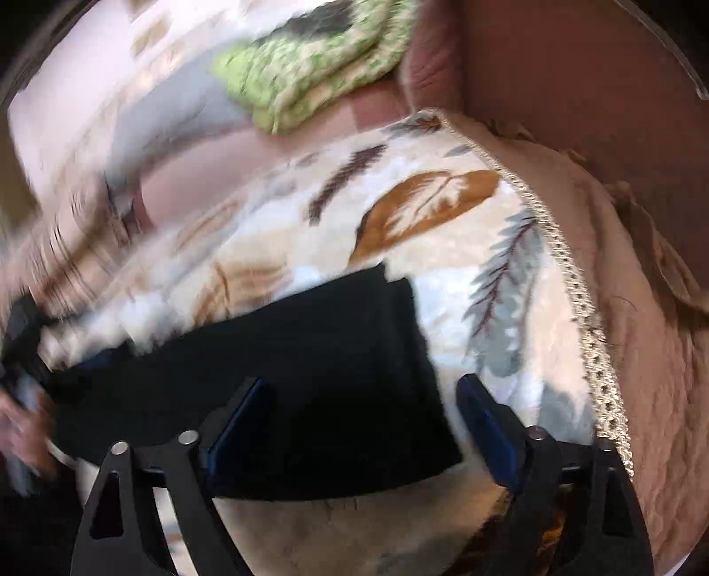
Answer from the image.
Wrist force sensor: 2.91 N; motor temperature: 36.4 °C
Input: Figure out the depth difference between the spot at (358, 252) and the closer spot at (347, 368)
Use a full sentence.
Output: The spot at (358, 252) sits deeper in the scene than the spot at (347, 368), by 7.5 centimeters.
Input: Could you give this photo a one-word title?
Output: Fabrics
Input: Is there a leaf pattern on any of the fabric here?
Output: Yes, one of the pale fabrics is printed with leaves.
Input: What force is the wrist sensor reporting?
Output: The wrist sensor is reporting 2.91 N.
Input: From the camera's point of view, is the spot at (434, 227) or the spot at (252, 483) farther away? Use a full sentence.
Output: In this photo, of the spot at (252, 483) and the spot at (434, 227), the more distant one is the spot at (434, 227).
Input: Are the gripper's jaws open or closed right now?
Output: They are open
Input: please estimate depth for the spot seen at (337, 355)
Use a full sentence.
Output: The spot seen at (337, 355) sits 13.8 centimeters from the camera.
